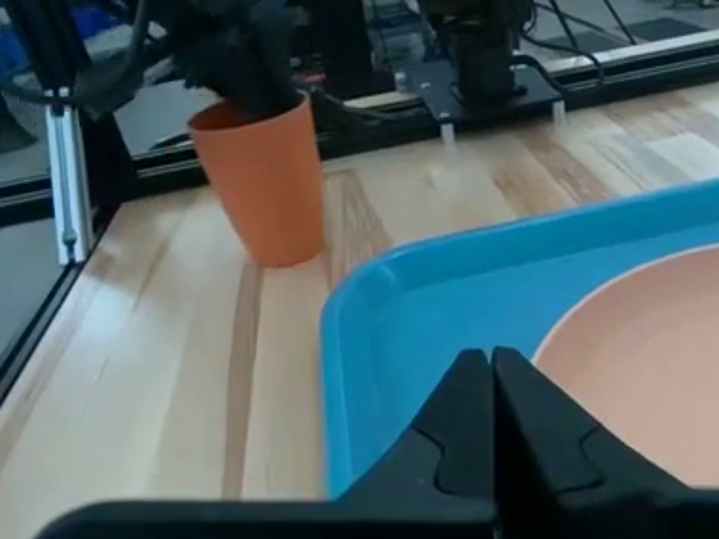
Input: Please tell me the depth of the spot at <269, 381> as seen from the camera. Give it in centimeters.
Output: 32.5cm
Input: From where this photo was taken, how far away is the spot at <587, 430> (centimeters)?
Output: 7.1cm
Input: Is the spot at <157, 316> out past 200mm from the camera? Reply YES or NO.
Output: YES
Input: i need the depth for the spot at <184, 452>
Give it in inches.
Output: 11.5in
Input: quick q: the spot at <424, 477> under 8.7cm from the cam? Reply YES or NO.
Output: YES
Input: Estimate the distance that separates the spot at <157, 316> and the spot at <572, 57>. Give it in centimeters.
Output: 49.5cm
